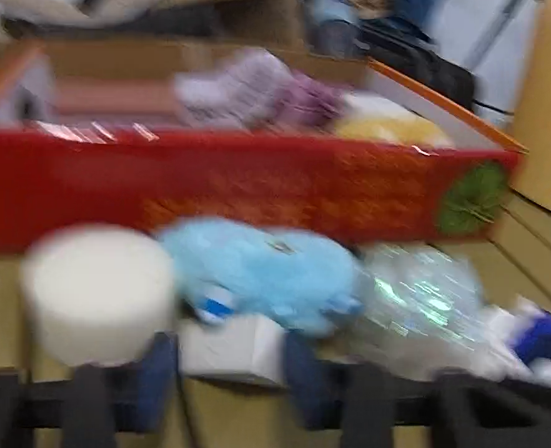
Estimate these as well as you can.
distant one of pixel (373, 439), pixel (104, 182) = Pixel (104, 182).
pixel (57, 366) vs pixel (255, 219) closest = Pixel (57, 366).
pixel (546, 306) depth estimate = 25.3 centimeters.
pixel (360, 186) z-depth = 24.2 centimeters.
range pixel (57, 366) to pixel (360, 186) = 17.0 centimeters.
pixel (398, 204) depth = 25.9 centimeters.
